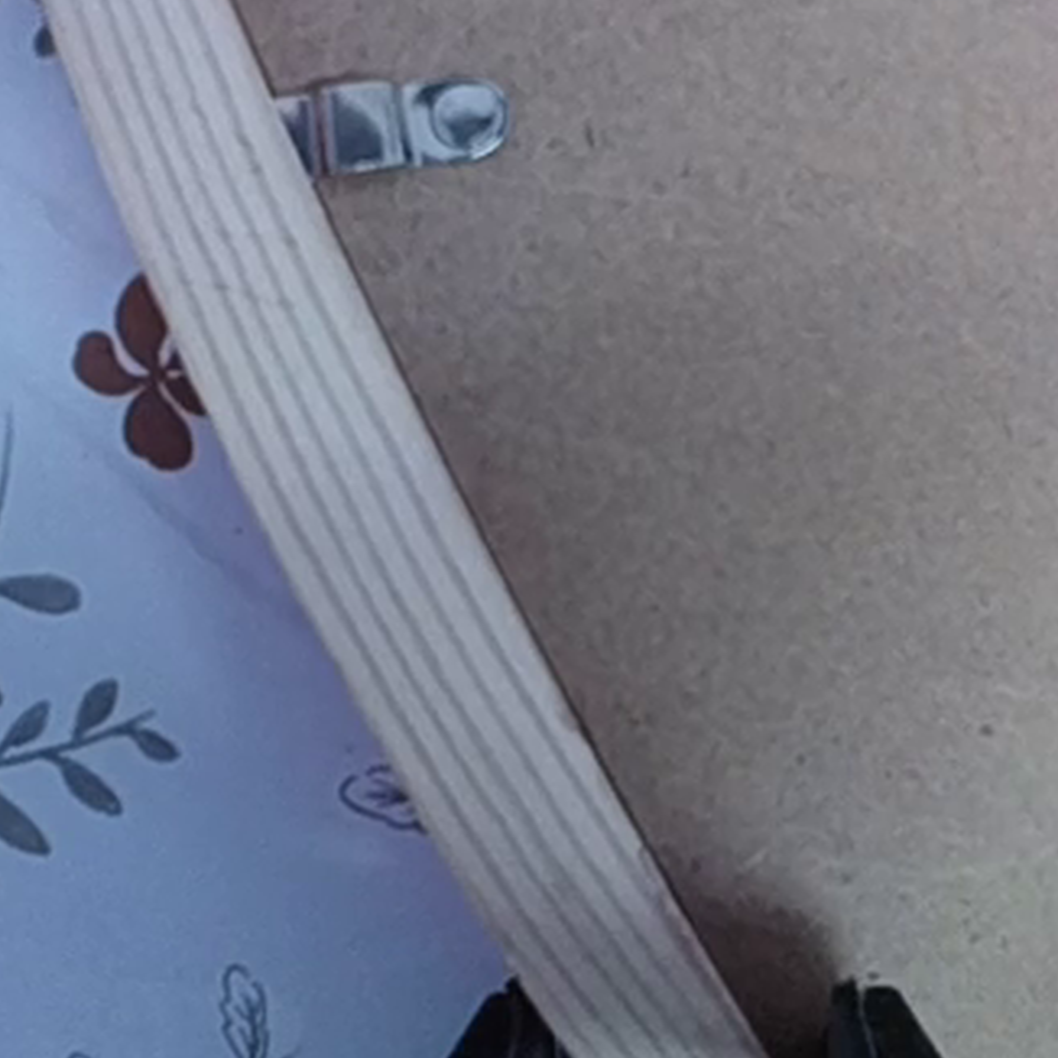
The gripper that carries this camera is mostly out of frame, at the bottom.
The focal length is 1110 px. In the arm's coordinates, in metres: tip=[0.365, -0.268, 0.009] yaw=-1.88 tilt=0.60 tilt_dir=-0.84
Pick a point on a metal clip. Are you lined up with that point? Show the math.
Metal clip: at (355, 128)
Going straight down, the gripper lands at: (691, 1038)
Error right in the picture ≈ -0.031 m
Error up in the picture ≈ 0.084 m
Picture right, in the arm's axes = (cos(yaw), sin(yaw)) = (cos(-1.88), sin(-1.88)) = (-0.304, -0.953)
Picture up, in the arm's axes = (-sin(yaw), cos(yaw)) = (0.953, -0.304)
Move = error right × picture right + error up × picture up = -0.031 × (-0.304, -0.953) + 0.084 × (0.953, -0.304) = (0.089, 0.004) m
Target = tip + move = (0.365, -0.268) + (0.089, 0.004) = (0.454, -0.264) m
Length of the move = √(0.089² + 0.004²) = 0.089 m
Lined up (within 0.02 m)? 0.089 ≥ 0.02, so no
